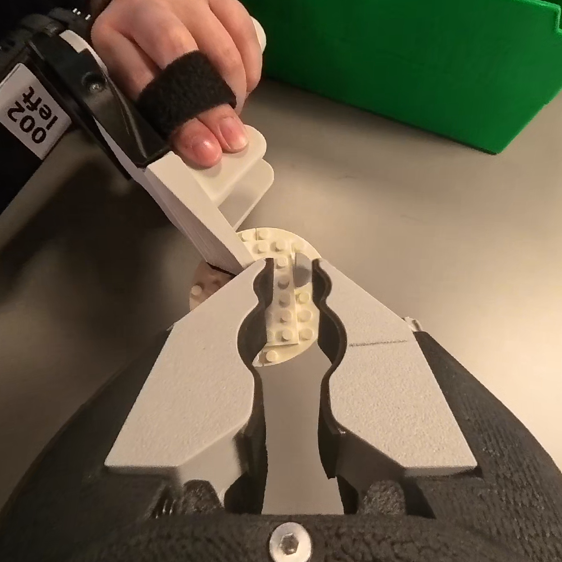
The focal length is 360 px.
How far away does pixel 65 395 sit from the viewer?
0.201m

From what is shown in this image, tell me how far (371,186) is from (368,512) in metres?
0.240

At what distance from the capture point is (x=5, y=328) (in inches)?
8.54

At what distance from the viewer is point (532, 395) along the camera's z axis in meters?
0.202

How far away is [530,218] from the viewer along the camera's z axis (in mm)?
254

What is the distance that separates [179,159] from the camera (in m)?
0.151

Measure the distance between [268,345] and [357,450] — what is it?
0.086m

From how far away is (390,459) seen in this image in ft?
0.207

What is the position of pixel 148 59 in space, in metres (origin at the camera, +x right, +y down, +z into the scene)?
(-0.057, -0.095, 0.164)

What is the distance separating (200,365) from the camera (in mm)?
85

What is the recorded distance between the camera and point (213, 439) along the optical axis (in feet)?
0.222

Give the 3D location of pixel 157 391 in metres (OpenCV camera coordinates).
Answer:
(-0.027, 0.024, 0.079)

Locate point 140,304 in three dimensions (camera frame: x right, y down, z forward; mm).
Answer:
(-85, 15, 225)

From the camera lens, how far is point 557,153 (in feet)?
0.918
